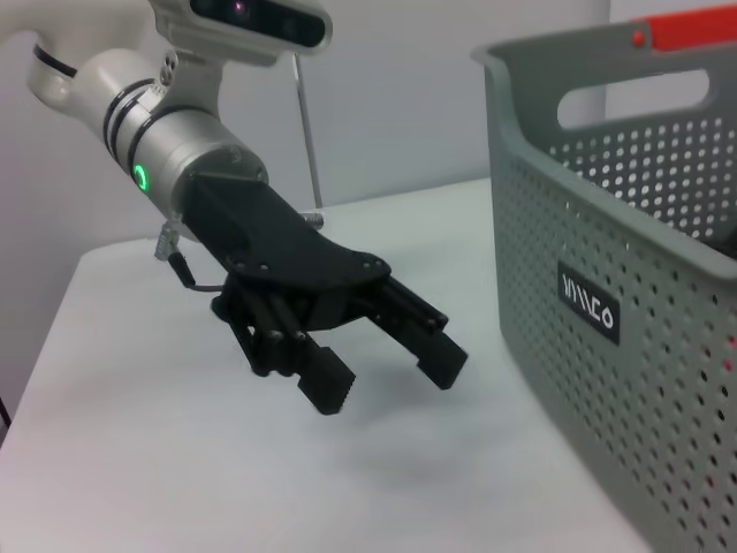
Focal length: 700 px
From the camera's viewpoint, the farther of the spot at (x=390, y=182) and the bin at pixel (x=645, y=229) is the spot at (x=390, y=182).
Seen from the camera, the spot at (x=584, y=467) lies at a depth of 36.8 centimeters.
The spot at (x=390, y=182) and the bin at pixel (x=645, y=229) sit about 51.0 centimeters from each other.
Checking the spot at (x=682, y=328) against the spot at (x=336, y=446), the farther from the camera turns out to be the spot at (x=336, y=446).
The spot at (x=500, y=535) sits 33.6 centimeters from the camera.
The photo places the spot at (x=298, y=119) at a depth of 69.6 centimeters.
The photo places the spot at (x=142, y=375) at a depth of 49.8 centimeters.
